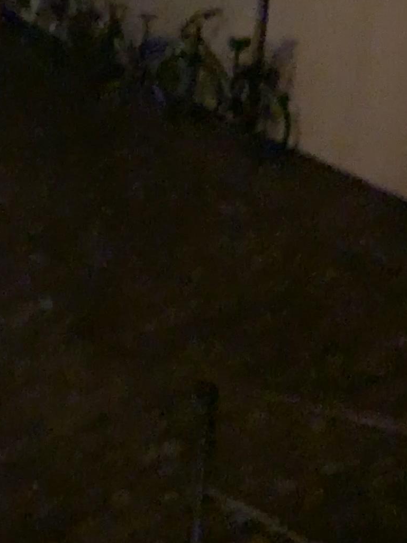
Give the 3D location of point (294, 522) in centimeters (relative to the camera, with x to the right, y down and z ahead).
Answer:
(36, 101, 347)

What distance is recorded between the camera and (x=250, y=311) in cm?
487

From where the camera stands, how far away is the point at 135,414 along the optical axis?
403 centimetres

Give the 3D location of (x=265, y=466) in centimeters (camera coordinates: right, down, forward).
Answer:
(27, 85, 374)

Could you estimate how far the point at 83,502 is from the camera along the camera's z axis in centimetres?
353

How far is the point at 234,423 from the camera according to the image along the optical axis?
4.00 meters

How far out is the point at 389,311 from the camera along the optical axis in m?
4.86

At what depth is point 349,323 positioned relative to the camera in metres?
4.75

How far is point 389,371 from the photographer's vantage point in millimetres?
4331

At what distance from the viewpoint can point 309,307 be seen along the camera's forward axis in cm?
491

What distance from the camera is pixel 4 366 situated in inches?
171
